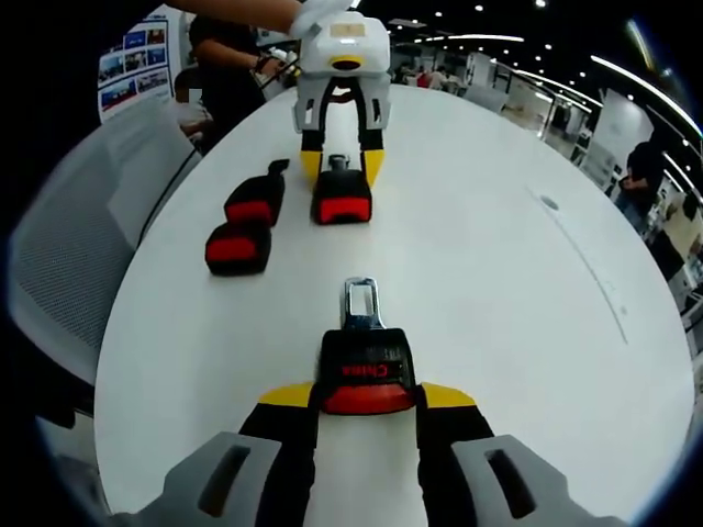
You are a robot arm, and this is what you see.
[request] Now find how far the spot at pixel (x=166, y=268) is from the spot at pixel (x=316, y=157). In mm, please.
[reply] 193
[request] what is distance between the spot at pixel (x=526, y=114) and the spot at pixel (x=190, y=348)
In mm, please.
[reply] 5845
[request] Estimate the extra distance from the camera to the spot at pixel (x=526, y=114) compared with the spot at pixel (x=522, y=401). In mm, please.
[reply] 2997
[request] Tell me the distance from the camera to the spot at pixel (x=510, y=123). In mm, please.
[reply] 742
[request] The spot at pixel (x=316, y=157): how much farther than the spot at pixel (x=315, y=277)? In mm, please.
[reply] 35
